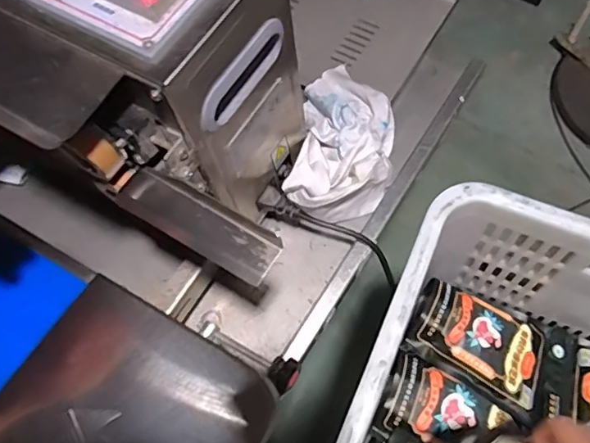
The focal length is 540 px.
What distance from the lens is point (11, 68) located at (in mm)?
347

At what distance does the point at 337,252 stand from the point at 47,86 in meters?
0.317

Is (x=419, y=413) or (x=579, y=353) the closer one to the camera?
(x=419, y=413)

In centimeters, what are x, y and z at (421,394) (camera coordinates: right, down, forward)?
(13.7, 18.7, 57.3)

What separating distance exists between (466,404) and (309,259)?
0.771 feet

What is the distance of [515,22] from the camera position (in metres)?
1.576

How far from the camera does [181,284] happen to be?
1.639ft

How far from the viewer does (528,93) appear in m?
1.454

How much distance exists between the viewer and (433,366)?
0.596 m

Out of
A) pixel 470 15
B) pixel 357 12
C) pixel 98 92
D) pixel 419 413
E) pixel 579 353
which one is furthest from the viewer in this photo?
pixel 470 15

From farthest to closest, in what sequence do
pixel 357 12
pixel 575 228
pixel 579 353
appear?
pixel 357 12, pixel 579 353, pixel 575 228

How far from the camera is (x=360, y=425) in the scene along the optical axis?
409 millimetres

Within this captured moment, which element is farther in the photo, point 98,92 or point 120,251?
point 120,251

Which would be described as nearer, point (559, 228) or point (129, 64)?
point (129, 64)

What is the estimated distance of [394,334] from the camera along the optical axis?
0.433 metres

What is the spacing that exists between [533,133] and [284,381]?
1286mm

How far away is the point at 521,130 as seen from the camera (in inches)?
55.69

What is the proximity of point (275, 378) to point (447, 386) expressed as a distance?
300 millimetres

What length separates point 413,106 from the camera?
628mm

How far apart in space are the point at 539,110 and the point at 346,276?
115.6 cm

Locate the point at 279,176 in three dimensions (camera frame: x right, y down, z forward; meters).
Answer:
(-0.014, -0.045, 0.552)

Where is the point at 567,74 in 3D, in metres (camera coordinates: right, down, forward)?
(0.760, -0.412, 1.459)

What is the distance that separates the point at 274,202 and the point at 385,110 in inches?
6.71
